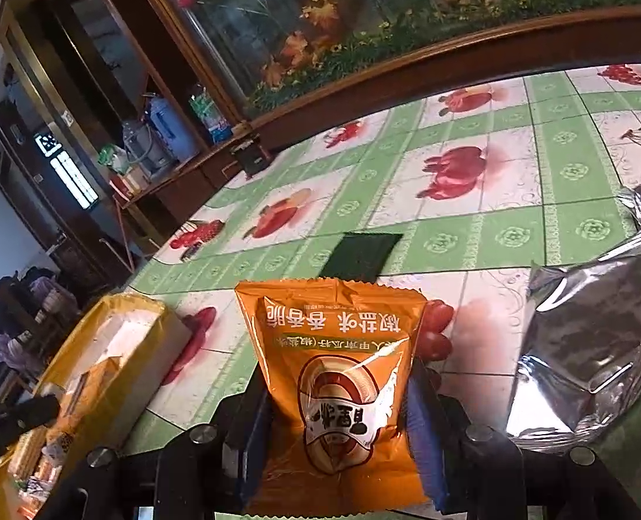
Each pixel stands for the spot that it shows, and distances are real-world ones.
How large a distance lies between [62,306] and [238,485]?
359.7 cm

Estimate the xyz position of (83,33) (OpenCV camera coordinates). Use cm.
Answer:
(-158.8, -151.4, 164.2)

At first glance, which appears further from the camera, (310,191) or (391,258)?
(310,191)

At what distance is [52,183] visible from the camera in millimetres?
2978

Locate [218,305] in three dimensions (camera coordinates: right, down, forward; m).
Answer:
(-0.094, 0.041, 0.320)

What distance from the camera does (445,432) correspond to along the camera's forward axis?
0.08m

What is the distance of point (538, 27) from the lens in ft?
2.40

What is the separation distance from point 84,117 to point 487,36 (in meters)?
2.16

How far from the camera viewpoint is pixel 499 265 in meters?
0.19

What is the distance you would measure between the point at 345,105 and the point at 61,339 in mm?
3219

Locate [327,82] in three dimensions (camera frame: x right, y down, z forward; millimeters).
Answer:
(21, -643, 1189)

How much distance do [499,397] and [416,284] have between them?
9.2 centimetres

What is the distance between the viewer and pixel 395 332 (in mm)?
100

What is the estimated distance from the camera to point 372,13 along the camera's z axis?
1.00 meters

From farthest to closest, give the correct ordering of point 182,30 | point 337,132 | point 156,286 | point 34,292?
point 34,292 > point 182,30 > point 337,132 > point 156,286

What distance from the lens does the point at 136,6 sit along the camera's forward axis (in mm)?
1210

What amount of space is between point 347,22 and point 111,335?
117.4 cm

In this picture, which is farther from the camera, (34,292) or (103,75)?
(34,292)

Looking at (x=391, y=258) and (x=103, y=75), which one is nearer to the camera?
(x=391, y=258)

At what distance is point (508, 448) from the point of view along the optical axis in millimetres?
66

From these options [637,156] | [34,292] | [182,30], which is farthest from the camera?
[34,292]

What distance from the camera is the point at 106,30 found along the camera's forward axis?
318.9 cm

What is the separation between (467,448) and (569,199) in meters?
0.20
